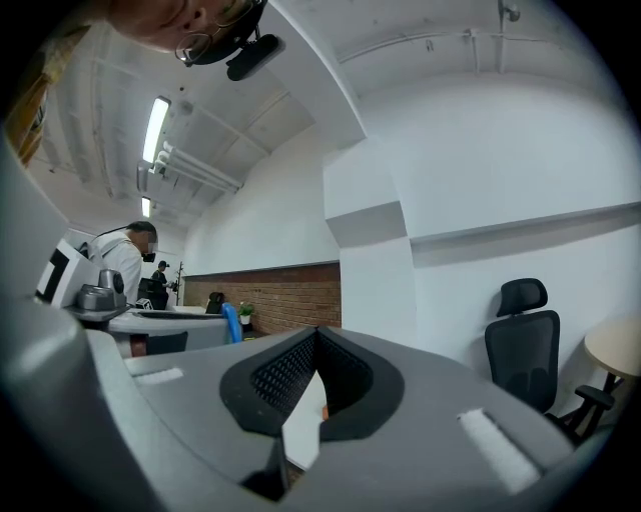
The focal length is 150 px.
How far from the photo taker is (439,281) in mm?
732

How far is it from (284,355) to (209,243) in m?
3.197

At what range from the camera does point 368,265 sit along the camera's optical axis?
0.811 m

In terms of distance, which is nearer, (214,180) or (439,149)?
(439,149)

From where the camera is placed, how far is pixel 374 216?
72.3 centimetres

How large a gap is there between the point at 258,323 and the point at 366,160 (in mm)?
1759

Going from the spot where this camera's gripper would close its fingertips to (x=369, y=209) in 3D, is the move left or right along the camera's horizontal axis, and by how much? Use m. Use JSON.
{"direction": "right", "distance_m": 0.241}

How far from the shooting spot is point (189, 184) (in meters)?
2.382

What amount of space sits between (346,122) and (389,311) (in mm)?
1087

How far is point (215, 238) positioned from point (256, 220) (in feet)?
4.325

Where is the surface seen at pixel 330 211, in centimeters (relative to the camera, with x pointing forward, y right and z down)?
(82.8, 4.7, -23.0)

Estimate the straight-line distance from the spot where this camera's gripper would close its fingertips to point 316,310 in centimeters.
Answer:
112.0

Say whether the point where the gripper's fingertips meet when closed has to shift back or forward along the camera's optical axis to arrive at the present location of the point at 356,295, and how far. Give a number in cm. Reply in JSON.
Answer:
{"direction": "forward", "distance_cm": 70.7}

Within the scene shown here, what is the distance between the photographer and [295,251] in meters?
1.200

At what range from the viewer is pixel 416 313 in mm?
624

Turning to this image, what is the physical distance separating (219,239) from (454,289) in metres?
2.903

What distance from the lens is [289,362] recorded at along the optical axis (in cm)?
7.3

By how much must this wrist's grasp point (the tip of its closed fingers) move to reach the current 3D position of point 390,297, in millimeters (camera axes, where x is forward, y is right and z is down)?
(604, 356, 178)

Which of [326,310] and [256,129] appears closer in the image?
[326,310]

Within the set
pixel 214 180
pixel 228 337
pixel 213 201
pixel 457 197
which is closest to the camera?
pixel 228 337

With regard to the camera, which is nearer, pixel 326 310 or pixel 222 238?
pixel 326 310

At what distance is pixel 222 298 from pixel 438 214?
8.883 feet

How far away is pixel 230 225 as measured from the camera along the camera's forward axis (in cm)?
204.7

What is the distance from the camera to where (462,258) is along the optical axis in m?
0.678

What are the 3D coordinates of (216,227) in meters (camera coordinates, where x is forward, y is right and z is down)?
(2.411, -1.916, -0.453)

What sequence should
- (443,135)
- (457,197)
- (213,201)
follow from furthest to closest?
(213,201)
(443,135)
(457,197)

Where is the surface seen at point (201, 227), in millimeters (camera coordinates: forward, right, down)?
(3104, -2944, -609)
